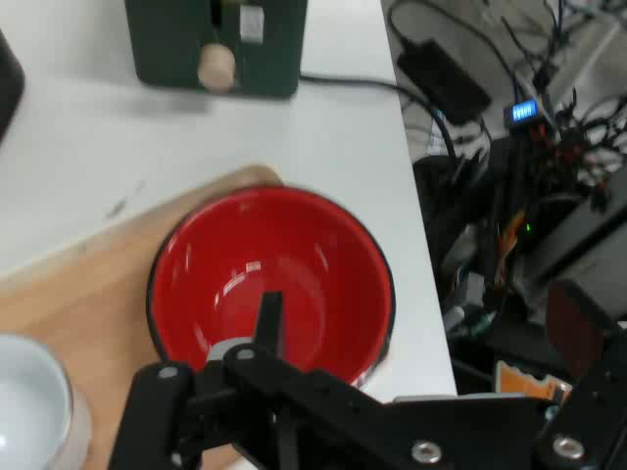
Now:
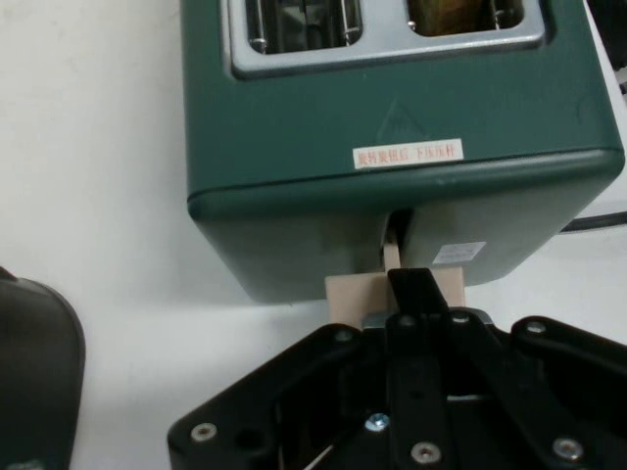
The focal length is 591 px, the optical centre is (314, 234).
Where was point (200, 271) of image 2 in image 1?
[120, 72]
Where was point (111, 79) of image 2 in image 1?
out of view
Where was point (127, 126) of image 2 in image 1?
out of view
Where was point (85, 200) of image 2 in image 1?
[57, 25]
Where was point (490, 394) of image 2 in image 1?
out of view
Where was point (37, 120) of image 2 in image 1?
out of view
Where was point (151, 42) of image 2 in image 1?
out of view
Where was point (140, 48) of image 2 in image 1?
out of view
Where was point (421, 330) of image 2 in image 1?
out of view
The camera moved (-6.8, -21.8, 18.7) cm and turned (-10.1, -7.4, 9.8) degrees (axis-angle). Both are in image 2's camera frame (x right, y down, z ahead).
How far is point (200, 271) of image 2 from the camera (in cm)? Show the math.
In image 1: (120, 72)
Lens distortion: small
Without the rotation = (120, 72) rotated by (10.1, 7.4, -9.8) degrees = (158, -7)
Shift in y = -7 - 271 = -278 px
Pixels from centre = -7 - 234 = -241 px
Depth = (focal length * move down - pixels from centre * move ahead) / shift = (591 * (-21.8) - (-241) * 18.7) / (-278) = (-12883.8 - (-4506.7)) / (-278) = -8377.1 / (-278) = 30.1 cm
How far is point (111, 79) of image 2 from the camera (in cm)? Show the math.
In image 1: out of view, so can't triangulate
Depth by eye: about 34.9 cm
